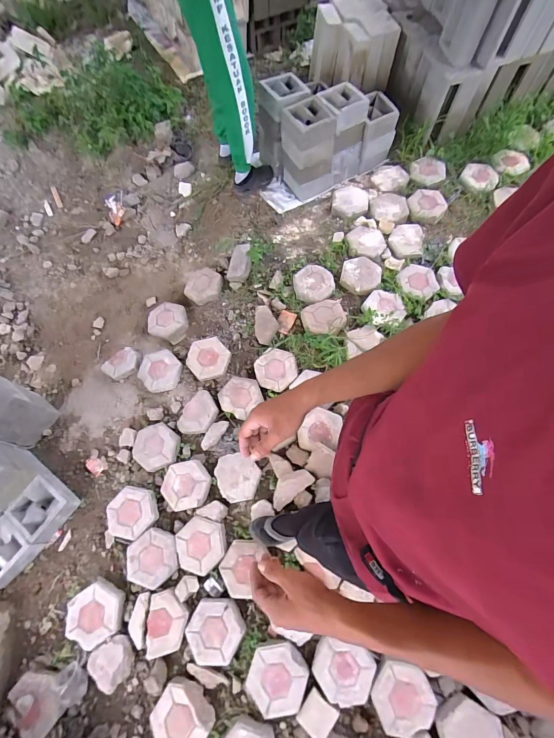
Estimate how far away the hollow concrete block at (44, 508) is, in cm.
141.8
